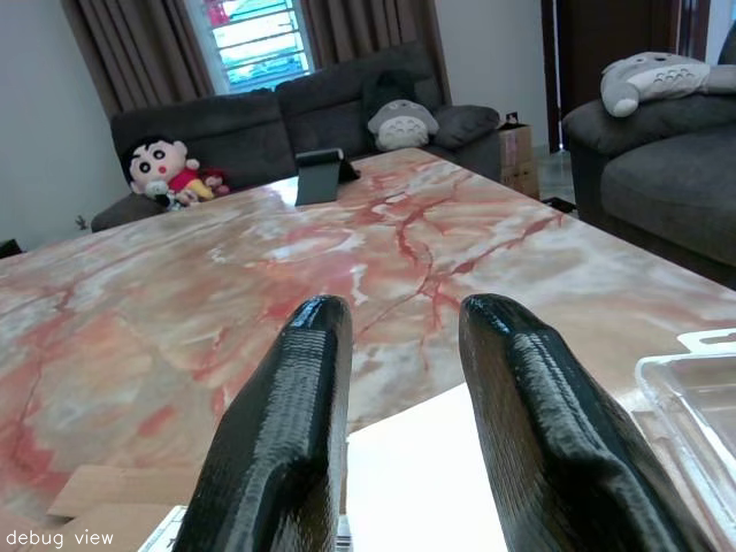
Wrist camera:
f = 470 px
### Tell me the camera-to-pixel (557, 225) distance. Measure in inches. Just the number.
16.8

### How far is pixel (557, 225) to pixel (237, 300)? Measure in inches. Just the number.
11.9

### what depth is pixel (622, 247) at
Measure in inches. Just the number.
14.3

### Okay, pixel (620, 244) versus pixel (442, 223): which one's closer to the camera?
pixel (620, 244)

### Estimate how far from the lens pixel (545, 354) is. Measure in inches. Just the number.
2.7

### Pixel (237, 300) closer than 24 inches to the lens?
Yes

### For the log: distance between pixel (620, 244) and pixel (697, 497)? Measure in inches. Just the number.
9.3

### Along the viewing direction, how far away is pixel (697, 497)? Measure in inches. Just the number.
6.8

